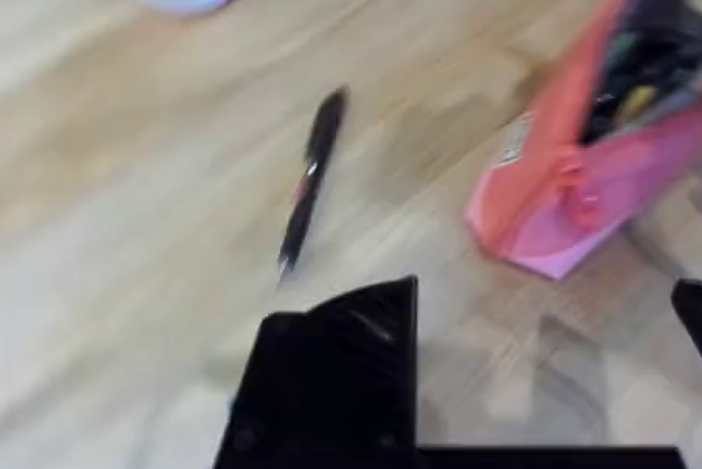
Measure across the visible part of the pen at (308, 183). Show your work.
Physical size: about 13.3 cm
Edge pixels: (280, 277), (337, 90)
Size in pixels = sqrt((337 - 280)^2 + (277 - 90)^2) = 195 px
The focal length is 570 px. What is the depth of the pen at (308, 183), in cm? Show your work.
Depth = focal length * physical size / size in pixels = 570 * 13.3 / 195 = 38.9 cm
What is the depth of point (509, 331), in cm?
35.7
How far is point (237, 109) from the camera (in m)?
0.381
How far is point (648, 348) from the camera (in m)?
0.365
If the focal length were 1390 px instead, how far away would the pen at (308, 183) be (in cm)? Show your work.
Depth = focal length * physical size / size in pixels = 1390 * 13.3 / 195 = 94.8 cm
